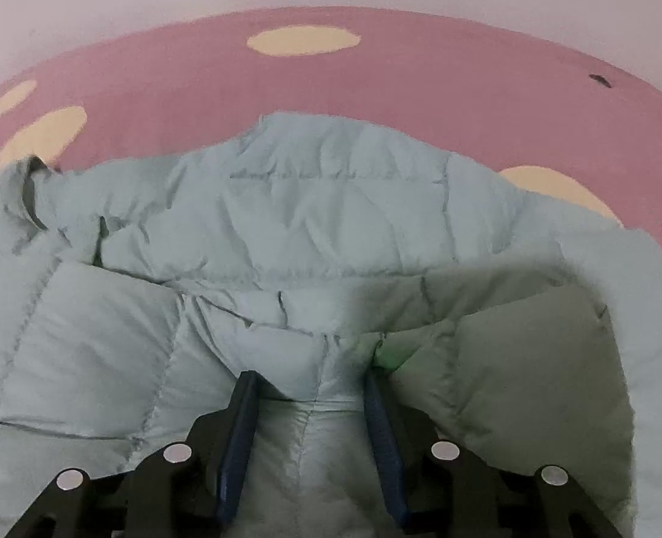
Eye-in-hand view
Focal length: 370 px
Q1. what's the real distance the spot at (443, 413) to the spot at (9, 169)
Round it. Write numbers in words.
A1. twenty-six centimetres

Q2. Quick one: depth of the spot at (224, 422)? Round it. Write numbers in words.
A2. eight centimetres

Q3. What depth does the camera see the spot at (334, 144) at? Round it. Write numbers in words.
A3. seventeen centimetres

